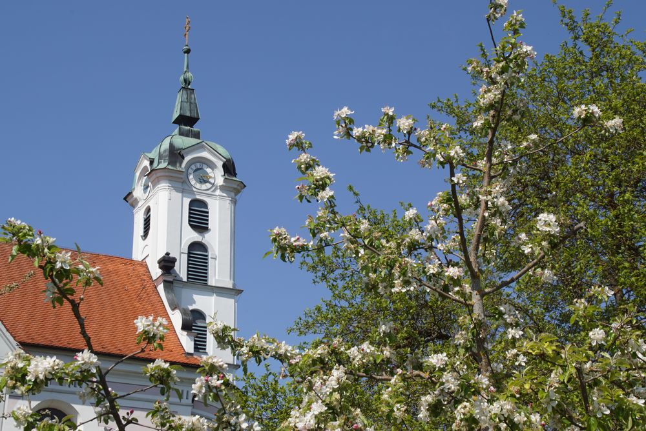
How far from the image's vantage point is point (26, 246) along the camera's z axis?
649cm

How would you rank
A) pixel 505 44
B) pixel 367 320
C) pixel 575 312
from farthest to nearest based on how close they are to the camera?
pixel 367 320 > pixel 505 44 > pixel 575 312

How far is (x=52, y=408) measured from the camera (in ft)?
72.0

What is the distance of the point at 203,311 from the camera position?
96.1 feet

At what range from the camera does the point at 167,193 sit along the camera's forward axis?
3155 cm

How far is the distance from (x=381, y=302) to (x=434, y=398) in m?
10.9

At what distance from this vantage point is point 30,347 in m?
22.1

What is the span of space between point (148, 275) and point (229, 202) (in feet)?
16.3

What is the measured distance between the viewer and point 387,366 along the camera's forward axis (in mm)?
8352

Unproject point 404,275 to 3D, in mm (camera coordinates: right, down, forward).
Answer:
(779, 576, 7957)

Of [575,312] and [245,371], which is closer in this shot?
[575,312]

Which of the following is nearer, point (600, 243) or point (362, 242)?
point (362, 242)

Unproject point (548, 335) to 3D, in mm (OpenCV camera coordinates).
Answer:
(1830, 976, 6762)

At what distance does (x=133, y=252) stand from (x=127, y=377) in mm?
10776

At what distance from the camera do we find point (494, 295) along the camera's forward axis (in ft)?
58.2

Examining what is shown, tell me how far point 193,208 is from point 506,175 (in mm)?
23925

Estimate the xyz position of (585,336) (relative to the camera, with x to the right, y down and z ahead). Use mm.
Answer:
(2523, 1164, 8016)

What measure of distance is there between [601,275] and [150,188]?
20.2 metres

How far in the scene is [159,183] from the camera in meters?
31.9

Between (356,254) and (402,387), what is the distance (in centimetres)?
161

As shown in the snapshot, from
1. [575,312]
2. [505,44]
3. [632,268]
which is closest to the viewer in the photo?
[575,312]

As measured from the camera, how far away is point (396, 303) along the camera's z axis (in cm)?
1905
